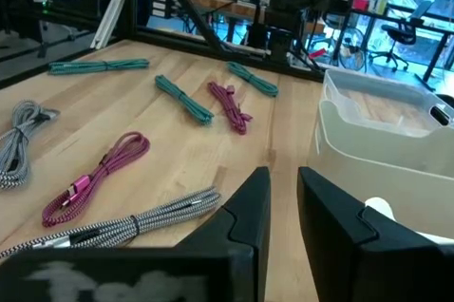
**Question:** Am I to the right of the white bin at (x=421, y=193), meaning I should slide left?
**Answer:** no

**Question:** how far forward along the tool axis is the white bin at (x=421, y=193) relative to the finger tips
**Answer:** roughly 16.0 cm

